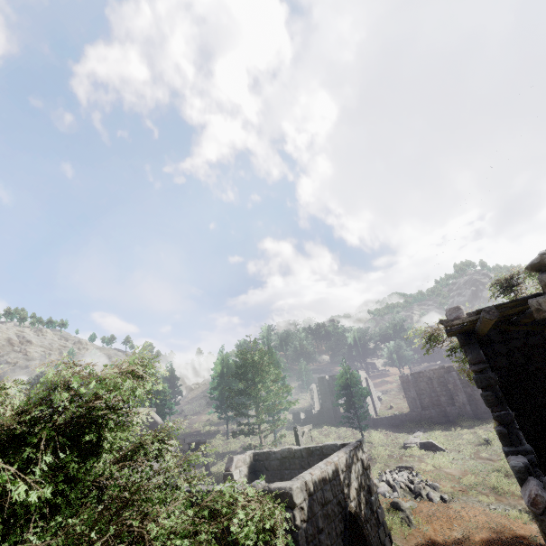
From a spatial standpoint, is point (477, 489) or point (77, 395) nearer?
point (77, 395)

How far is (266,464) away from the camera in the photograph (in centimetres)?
1367

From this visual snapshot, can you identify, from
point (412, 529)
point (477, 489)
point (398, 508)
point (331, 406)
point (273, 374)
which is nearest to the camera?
point (412, 529)

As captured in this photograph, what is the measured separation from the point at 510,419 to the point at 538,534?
37.7 feet

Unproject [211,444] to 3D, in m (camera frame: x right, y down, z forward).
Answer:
(-7.92, 22.18, 37.41)

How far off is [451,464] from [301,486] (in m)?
21.1

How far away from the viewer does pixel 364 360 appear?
7643 cm

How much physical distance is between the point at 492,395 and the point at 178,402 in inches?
2537

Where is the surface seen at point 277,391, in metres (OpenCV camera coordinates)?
(0.36, 9.98, 24.33)

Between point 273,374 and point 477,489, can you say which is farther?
point 273,374

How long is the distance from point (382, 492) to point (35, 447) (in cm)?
2072

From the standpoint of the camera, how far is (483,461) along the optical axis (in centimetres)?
2297

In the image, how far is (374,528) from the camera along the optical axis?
33.0ft

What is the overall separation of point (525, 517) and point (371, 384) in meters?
32.7

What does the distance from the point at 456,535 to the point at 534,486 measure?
12704 mm

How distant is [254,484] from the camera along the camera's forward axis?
7.82 metres

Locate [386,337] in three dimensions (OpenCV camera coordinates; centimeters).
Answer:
(3045, 1773, 7816)

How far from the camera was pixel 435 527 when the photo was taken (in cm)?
1420

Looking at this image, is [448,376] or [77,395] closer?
[77,395]

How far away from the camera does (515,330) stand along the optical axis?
9.96 metres

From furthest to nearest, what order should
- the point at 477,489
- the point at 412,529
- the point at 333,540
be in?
the point at 477,489
the point at 412,529
the point at 333,540

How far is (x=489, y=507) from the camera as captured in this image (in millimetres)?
16079

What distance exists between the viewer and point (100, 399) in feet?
14.7
